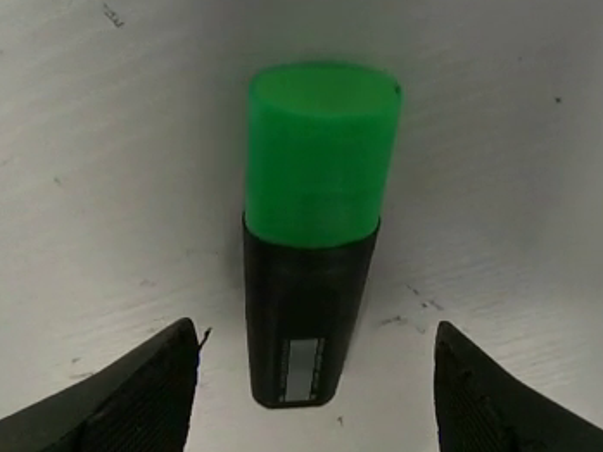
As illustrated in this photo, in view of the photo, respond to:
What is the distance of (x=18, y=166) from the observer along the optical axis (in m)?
0.14

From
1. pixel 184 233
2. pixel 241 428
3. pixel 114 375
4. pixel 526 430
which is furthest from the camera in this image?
pixel 241 428

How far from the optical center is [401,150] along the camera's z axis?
0.14 meters

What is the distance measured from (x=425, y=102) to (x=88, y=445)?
3.27 inches

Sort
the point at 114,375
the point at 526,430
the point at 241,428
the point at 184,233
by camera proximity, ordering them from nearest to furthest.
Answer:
the point at 526,430 → the point at 114,375 → the point at 184,233 → the point at 241,428

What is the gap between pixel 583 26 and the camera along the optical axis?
0.12 metres

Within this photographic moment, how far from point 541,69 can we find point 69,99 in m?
0.09

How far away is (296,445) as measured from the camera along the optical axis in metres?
0.23

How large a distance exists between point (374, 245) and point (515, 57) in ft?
0.15

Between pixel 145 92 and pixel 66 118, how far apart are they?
17 mm

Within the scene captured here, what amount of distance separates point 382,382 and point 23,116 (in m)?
0.12

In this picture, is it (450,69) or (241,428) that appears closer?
(450,69)

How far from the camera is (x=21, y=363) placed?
18.8 centimetres

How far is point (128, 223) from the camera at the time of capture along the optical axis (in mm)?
150

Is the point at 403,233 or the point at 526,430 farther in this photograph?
the point at 403,233

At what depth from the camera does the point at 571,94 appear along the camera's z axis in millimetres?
127

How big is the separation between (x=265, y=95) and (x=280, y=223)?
25 mm

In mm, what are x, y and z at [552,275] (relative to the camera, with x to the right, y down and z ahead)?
(63, 12, 166)

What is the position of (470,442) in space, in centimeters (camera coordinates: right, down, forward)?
(2.6, 3.3, 10.0)

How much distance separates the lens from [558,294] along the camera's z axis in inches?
6.75

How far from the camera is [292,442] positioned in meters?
0.23

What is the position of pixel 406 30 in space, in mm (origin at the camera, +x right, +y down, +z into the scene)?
(18, -34, 117)

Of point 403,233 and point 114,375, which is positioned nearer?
point 114,375
